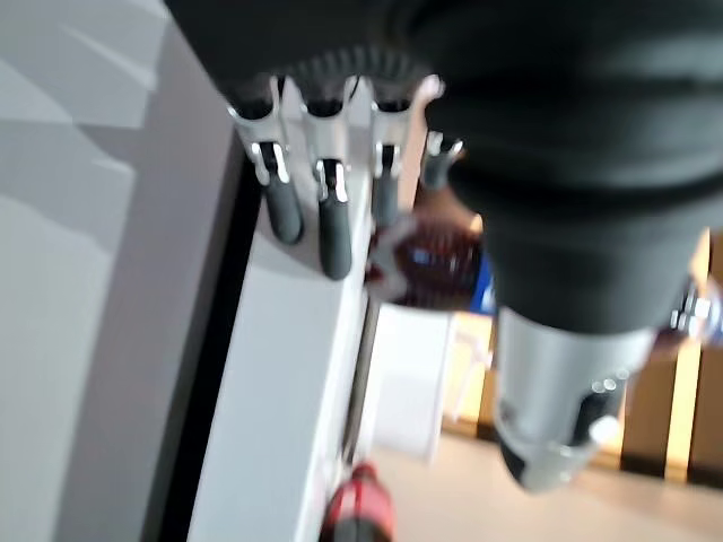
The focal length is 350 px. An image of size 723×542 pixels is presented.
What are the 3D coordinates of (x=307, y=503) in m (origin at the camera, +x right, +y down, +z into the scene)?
(-0.024, 0.084, 0.141)

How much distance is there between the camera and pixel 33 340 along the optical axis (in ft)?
0.47

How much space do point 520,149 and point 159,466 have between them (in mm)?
176

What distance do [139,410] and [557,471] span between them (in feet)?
0.52

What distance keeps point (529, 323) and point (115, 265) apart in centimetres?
15.8

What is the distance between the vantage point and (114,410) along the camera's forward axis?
148 mm

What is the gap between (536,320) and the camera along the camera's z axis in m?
0.07

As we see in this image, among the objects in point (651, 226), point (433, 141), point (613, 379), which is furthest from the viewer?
point (433, 141)

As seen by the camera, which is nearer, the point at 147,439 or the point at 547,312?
the point at 547,312

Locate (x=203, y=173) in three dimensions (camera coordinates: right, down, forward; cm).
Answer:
(-7.2, -5.1, 15.4)

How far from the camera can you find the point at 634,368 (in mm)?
81

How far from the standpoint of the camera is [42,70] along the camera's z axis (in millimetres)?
145

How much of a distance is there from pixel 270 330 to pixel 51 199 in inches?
4.17

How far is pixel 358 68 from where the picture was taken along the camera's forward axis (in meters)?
0.07

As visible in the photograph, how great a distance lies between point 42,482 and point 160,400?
54 mm

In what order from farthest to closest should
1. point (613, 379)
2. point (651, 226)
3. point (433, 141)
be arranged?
point (433, 141), point (613, 379), point (651, 226)

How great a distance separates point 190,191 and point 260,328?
7.0 cm

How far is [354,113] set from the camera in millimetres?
130

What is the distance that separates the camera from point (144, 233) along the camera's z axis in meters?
0.15

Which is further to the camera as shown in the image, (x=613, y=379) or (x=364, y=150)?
(x=364, y=150)

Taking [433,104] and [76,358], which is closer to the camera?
[433,104]

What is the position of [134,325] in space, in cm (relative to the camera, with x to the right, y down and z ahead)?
(-9.8, 1.4, 14.9)

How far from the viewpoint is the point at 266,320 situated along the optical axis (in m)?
0.14
